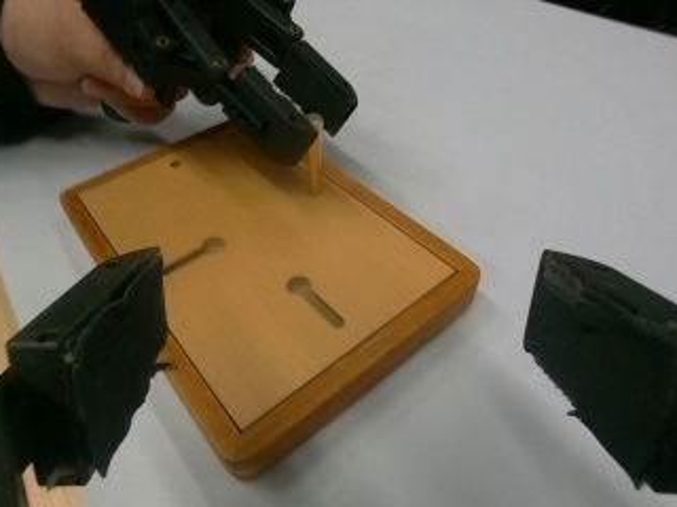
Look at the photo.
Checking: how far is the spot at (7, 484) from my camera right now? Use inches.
1.7
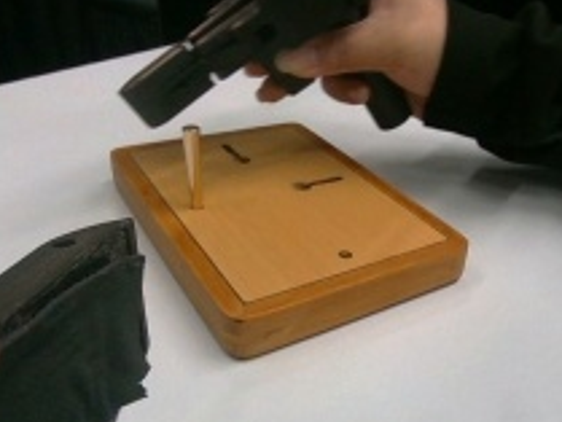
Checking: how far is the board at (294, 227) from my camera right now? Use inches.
10.7
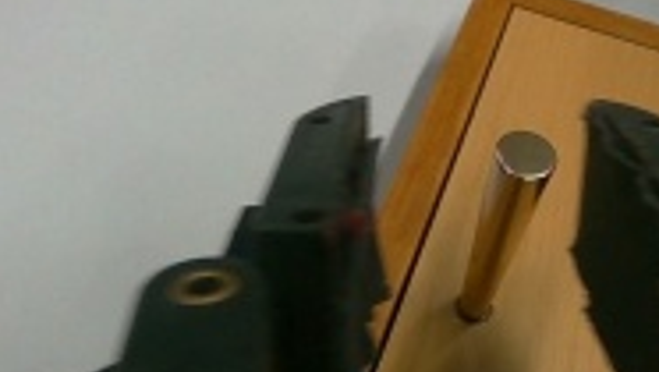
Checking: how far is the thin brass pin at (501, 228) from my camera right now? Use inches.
3.5
